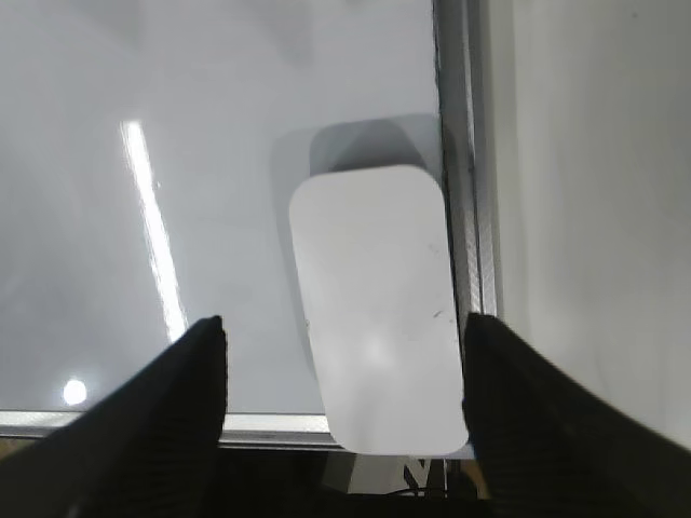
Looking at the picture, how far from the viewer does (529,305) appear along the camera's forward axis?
25.1 centimetres

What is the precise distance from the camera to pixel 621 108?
215mm

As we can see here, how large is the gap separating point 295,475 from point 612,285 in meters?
0.202

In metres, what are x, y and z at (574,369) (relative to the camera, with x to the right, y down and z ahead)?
(0.109, 0.063, 0.257)

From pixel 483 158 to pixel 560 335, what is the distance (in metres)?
0.096

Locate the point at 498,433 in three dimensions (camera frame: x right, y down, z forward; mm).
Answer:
(28, 36, 99)

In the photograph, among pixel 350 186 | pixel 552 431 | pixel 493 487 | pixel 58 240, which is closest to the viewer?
pixel 552 431

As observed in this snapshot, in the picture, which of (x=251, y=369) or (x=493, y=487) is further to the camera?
(x=251, y=369)

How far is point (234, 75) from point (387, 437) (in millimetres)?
175

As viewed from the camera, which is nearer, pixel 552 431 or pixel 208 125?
pixel 552 431

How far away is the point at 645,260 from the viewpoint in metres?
0.234

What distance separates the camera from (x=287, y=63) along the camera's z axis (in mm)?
225

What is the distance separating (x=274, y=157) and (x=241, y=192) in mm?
25

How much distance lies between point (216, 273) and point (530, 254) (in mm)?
151

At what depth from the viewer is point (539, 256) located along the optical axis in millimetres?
242

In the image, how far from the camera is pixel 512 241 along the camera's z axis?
9.52 inches

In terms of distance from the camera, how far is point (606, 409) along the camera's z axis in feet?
0.266

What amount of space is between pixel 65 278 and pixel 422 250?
0.642 feet

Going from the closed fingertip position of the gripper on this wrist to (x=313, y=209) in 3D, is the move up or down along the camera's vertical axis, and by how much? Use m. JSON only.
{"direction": "up", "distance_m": 0.038}

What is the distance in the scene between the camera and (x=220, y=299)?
270 mm

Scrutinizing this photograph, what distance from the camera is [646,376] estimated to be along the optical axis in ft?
0.825

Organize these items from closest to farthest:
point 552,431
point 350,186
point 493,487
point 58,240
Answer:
1. point 552,431
2. point 493,487
3. point 350,186
4. point 58,240

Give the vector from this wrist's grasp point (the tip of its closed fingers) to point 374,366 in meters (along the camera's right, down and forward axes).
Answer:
(0.012, 0.030, 0.108)

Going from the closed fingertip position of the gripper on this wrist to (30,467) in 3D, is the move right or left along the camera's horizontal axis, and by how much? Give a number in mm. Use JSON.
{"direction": "left", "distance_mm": 38}

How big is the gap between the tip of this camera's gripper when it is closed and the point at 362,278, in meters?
0.098

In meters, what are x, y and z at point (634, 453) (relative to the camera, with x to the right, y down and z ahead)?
(0.037, 0.028, 0.069)

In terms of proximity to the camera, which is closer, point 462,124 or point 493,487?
point 493,487
